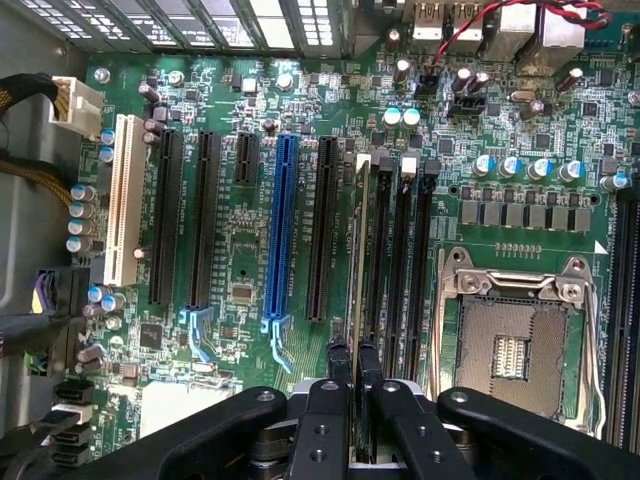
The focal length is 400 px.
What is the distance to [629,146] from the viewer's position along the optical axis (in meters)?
0.186

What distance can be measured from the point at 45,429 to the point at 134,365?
0.048m

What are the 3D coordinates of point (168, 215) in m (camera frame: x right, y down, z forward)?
(-0.077, -0.015, 0.200)

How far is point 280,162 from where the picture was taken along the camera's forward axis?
0.628 ft

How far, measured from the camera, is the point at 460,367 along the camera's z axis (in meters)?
0.190

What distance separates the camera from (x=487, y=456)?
95mm

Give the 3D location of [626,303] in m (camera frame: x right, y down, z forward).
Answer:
(0.144, 0.028, 0.183)

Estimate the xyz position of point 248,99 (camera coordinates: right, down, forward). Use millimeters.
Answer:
(-37, -75, 204)

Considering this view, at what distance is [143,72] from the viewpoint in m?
0.209

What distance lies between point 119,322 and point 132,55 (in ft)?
0.470

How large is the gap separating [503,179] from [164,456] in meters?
0.181

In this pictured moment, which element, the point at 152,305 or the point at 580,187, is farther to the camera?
the point at 152,305

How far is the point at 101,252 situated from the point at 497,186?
208 mm

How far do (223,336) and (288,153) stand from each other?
9.8cm

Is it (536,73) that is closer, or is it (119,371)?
(536,73)

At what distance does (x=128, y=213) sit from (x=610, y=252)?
0.235 meters

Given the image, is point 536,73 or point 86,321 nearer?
point 536,73

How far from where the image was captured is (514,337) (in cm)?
18.8

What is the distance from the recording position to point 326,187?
193 millimetres

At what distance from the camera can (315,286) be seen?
7.51 inches

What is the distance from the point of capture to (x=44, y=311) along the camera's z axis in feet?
0.529
